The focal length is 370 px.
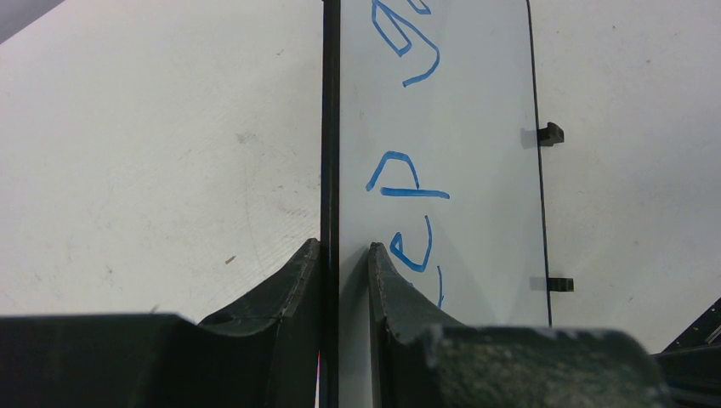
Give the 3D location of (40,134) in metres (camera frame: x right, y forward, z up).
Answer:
(-0.342, 0.390, 0.080)

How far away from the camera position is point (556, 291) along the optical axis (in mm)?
365

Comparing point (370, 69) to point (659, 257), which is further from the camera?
point (659, 257)

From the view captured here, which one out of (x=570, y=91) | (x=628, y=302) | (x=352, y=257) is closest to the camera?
(x=352, y=257)

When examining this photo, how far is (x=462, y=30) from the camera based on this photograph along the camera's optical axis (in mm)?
258

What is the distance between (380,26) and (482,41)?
0.151 metres

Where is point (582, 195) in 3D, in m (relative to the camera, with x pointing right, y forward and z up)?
(0.234, 0.381, 0.014)

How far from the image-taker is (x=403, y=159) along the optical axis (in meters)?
0.175

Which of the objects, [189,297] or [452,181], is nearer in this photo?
[452,181]

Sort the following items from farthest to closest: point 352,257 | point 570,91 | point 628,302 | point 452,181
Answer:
point 570,91
point 628,302
point 452,181
point 352,257

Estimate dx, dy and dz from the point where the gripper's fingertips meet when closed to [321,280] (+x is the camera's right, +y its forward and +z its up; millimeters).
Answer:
(-8, -22, -8)

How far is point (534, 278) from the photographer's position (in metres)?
0.333

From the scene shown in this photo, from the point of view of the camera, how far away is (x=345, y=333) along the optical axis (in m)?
0.126

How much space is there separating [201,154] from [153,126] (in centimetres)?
6.2

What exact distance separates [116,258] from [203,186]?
0.115 meters

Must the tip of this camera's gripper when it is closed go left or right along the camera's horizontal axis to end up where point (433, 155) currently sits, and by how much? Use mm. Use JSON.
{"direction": "right", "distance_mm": 45}

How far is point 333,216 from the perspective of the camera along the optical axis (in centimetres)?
13.3

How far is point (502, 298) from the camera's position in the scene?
0.264 metres

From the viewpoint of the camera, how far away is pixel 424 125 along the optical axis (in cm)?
19.5

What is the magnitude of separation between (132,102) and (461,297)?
1.285 ft

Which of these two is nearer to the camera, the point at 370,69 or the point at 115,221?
the point at 370,69

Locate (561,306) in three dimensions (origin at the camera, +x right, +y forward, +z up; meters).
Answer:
(0.205, 0.368, -0.098)

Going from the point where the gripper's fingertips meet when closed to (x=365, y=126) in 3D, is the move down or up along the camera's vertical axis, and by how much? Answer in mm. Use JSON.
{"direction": "up", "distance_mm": 51}

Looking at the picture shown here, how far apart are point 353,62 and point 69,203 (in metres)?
0.381

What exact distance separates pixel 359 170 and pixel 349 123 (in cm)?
1.9

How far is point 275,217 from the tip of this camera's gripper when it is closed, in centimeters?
24.4

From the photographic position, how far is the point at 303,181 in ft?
1.259
